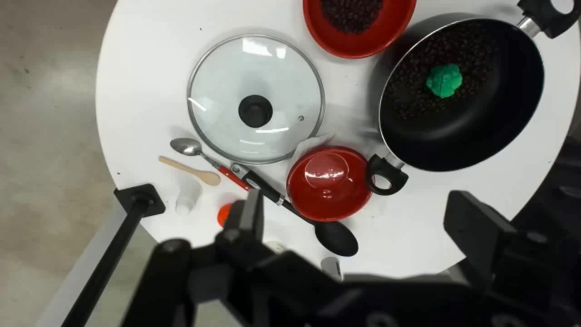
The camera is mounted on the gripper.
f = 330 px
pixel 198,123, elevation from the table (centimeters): 0
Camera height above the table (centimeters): 58
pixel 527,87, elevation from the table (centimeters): 6
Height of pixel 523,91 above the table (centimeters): 6
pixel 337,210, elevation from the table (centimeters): 5
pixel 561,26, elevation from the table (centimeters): 11
